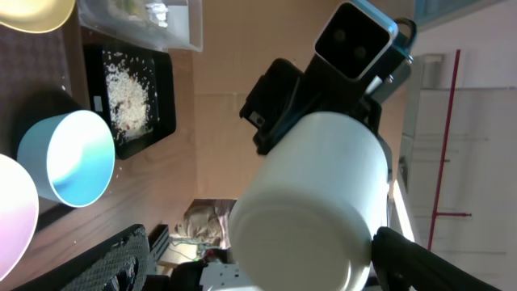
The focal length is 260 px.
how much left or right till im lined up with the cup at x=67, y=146 left by 0.260 m
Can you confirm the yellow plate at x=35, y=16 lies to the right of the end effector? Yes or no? no
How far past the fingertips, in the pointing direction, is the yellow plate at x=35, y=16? 0.259 m
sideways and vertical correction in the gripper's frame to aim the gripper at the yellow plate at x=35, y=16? left by 0.257 m and up by 0.074 m
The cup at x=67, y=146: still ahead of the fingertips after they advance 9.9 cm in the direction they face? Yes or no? yes
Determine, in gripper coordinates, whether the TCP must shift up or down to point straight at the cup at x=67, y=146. down
